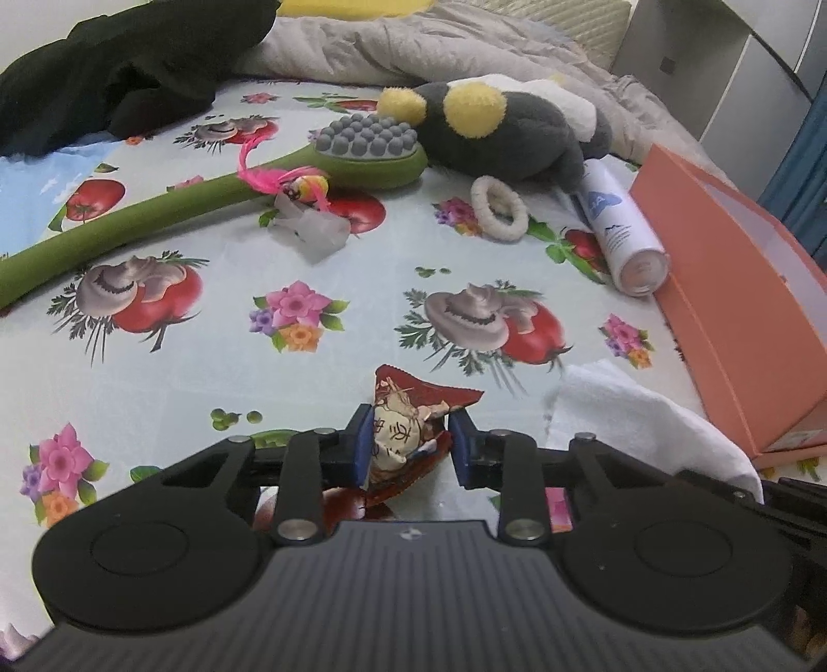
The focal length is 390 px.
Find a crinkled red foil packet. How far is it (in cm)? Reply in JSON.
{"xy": [412, 439], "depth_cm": 14.0}
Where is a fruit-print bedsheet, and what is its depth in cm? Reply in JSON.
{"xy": [208, 330], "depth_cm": 21.0}
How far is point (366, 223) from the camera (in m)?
0.311
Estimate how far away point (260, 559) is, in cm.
4.9
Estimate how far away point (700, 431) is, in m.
0.160
